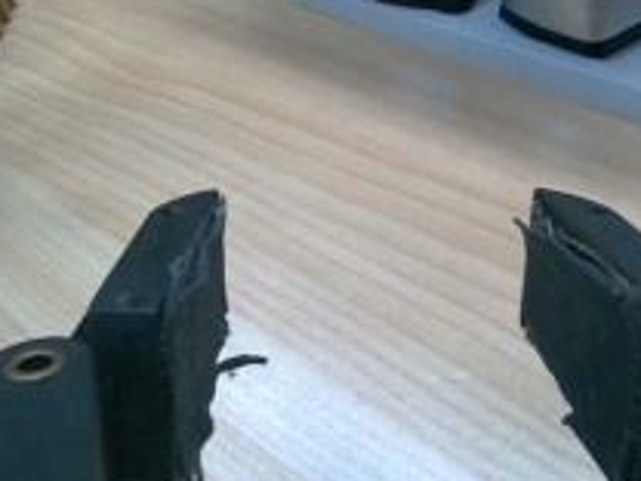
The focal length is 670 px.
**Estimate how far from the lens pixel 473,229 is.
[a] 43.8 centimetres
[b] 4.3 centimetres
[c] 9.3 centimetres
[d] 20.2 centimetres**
d

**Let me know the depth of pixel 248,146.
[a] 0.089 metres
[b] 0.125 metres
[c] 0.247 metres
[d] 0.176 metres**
c

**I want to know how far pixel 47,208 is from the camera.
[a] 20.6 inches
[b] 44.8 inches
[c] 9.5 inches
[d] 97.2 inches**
c

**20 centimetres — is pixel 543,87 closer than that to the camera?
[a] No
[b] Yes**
a

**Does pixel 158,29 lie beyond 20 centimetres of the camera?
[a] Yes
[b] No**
a

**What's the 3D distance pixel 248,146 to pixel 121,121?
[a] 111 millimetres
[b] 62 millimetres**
b

